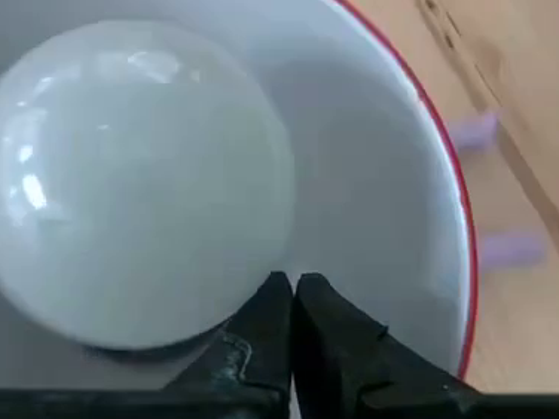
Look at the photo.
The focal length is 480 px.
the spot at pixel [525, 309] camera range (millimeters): 216
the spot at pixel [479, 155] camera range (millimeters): 228
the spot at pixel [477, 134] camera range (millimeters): 229
